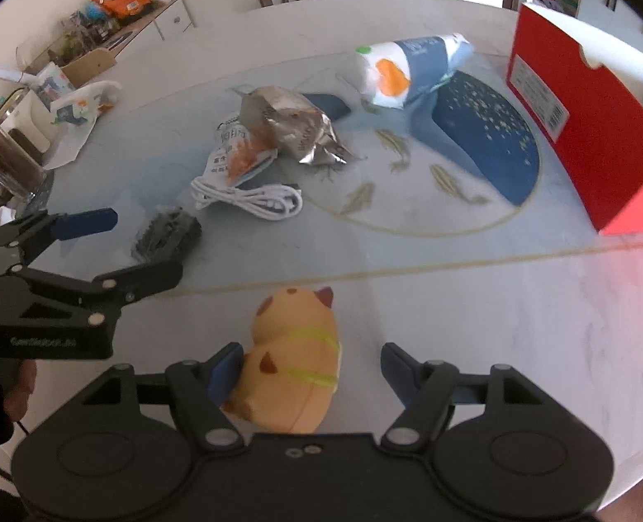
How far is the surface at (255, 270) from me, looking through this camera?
7.9 inches
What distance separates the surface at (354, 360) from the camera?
6.6 inches
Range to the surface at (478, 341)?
6.3 inches
